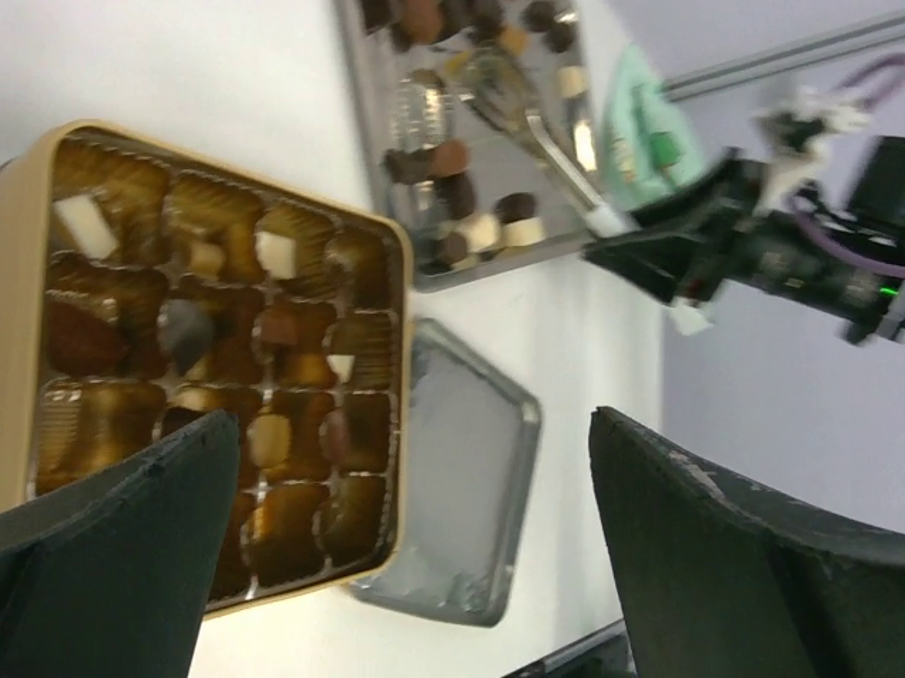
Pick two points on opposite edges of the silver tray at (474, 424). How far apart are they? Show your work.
Actual span ≈ 19.0 cm
Edges: (422, 617), (486, 360)
Span in the image = √((486 − 422)² + (617 − 360)²) = 265 px
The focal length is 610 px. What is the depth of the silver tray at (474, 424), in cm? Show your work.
Distance from the camera = focal length × actual span / span in the image = 610 × 19.0 / 265 = 43.7 cm
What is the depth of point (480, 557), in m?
0.464
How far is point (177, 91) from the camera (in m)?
0.290
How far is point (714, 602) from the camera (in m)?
0.084
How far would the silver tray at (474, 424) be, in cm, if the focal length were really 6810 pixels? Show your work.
Distance from the camera = focal length × actual span / span in the image = 6810 × 19.0 / 265 = 488.3 cm
